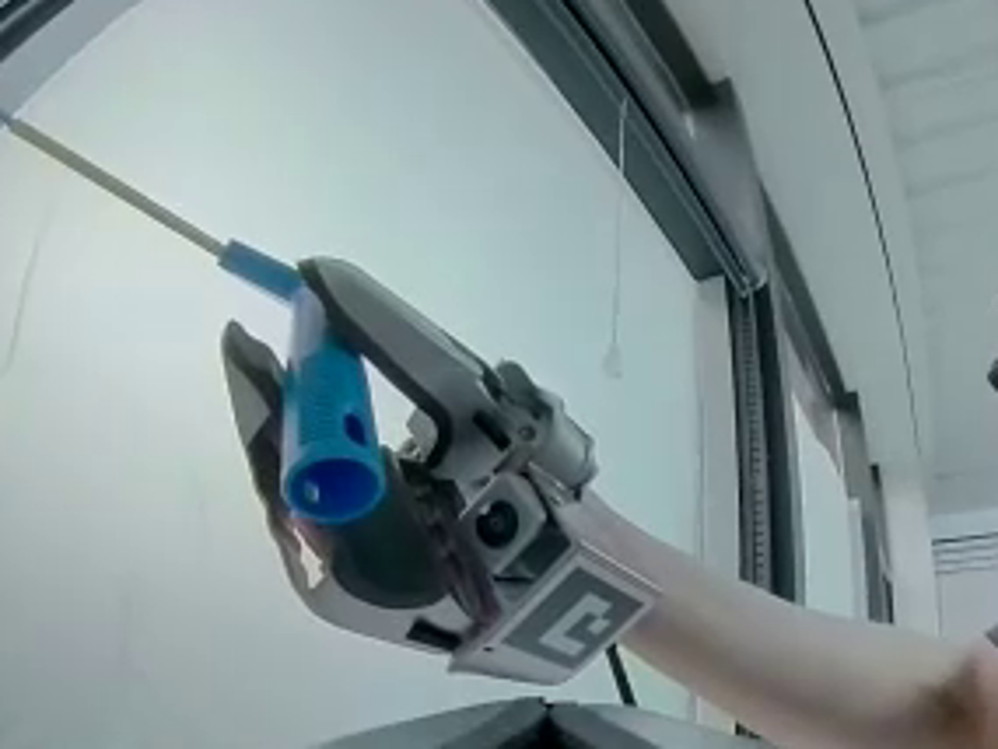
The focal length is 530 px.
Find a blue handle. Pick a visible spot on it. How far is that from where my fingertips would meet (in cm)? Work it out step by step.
Where the fingertips would meet: pixel (574, 692), depth ≈ 11.0 cm
Blue handle: pixel (334, 463), depth ≈ 15.7 cm
Forward = object depth - fingertip depth = 15.7 - 11.0 = 4.7 cm
Right of the fingertips ≈ -7.1 cm
Down from the fingertips ≈ -4.9 cm
Straight-line distance = sqrt(forward^2 + right^2 + down^2) = sqrt(4.7^2 + (-7.1)^2 + (-4.9)^2) = 9.8 cm
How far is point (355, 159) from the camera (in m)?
0.353
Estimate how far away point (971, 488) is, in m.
3.475
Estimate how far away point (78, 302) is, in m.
0.201
